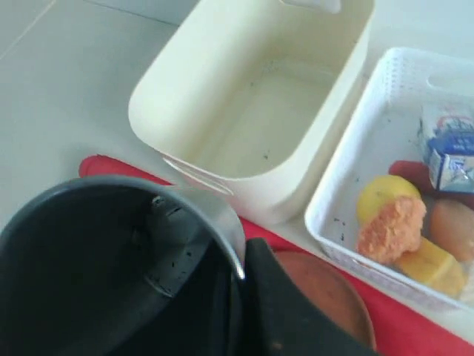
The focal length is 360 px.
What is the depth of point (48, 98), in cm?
61.1
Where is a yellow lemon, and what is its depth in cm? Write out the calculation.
Position in the image: (386, 188)
Opposite edges: (357, 206), (409, 182)
Span in pixels = √((409 - 357)² + (206 - 182)²) = 57 px
Real span ≈ 5.2 cm
Distance = focal length × real span / span in pixels = 360 × 5.2 / 57 = 32.8 cm
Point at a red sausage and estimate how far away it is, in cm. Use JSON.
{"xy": [415, 172], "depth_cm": 36.0}
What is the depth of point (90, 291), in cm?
13.5
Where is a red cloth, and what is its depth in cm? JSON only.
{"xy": [405, 333], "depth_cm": 32.0}
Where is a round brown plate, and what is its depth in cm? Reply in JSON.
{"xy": [323, 285], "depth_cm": 35.4}
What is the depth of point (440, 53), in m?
0.380
